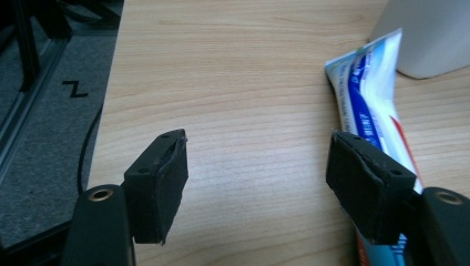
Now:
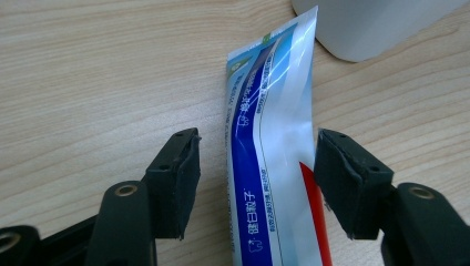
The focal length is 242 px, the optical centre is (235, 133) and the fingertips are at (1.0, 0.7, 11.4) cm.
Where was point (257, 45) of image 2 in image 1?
[352, 54]
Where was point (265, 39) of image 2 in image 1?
[358, 49]
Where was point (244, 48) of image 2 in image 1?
[340, 56]
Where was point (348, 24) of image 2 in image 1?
[418, 47]
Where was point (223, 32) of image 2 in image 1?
[321, 50]
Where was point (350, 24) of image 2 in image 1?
[419, 47]
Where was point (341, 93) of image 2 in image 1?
[409, 96]
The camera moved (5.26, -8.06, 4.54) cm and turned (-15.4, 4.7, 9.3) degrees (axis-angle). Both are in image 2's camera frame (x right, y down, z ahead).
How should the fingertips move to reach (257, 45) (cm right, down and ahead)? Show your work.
Same point in image 1: (352, 54)
Lens distortion: small
Corrected for the turn = (352, 54) rotated by (15.4, -4.7, -9.3) degrees = (322, -42)
Shift in y = -42 - 45 = -87 px
Pixels from centre = -42 - 133 = -175 px
Depth = (focal length * move down - pixels from centre * move ahead) / shift = (242 * (-8.06) - (-175) * 4.54) / (-87) = (-1950.52 - (-794.5)) / (-87) = -1156.02 / (-87) = 13.3 cm
Right of the camera = (x - centre x) * depth / focal length = (257 - 235) * 13.3 / 242 = 1.2 cm
Down from the camera = (y - centre y) * depth / focal length = (45 - 133) * 13.3 / 242 = -4.8 cm
Offset = (right, down, depth) - fingertips = (1.2, -4.8, 13.3) - (1.0, 0.7, 11.4) = (0.2, -5.5, 1.9) cm
Between the fingers? no
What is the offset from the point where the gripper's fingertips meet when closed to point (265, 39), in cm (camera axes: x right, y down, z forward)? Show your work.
Same point in image 1: (358, 49)
Lens distortion: small
Corrected for the turn = (358, 49) rotated by (15.4, -4.7, -9.3) degrees = (328, -49)
Shift in y = -49 - 39 = -88 px
Pixels from centre = -49 - 133 = -182 px
Depth = (focal length * move down - pixels from centre * move ahead) / shift = (242 * (-8.06) - (-182) * 4.54) / (-88) = (-1950.52 - (-826.28)) / (-88) = -1124.24 / (-88) = 12.8 cm
Right of the camera = (x - centre x) * depth / focal length = (265 - 235) * 12.8 / 242 = 1.6 cm
Down from the camera = (y - centre y) * depth / focal length = (39 - 133) * 12.8 / 242 = -5.0 cm
Offset = (right, down, depth) - fingertips = (1.6, -5.0, 12.8) - (1.0, 0.7, 11.4) = (0.6, -5.7, 1.4) cm
Between the fingers? no
